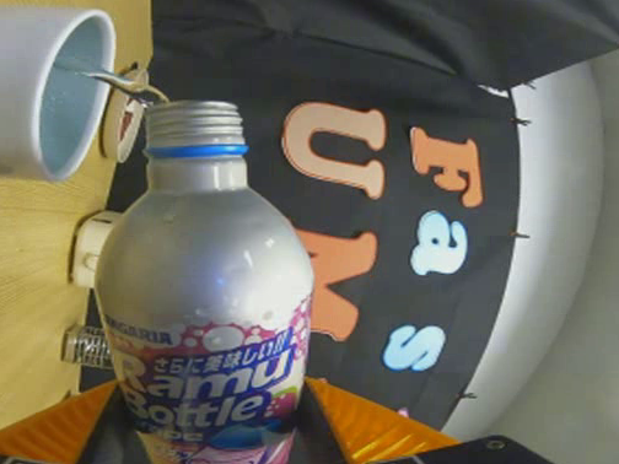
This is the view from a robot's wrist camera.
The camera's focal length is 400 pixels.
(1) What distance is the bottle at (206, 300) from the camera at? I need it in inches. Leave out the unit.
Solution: 3.5
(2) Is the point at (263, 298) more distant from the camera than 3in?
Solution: Yes.
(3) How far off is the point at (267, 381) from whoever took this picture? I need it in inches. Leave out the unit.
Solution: 4.1
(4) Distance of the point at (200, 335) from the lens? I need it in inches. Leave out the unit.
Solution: 3.5
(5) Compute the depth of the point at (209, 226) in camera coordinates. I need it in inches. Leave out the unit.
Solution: 3.6
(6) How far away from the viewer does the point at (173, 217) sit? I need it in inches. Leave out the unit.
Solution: 3.6
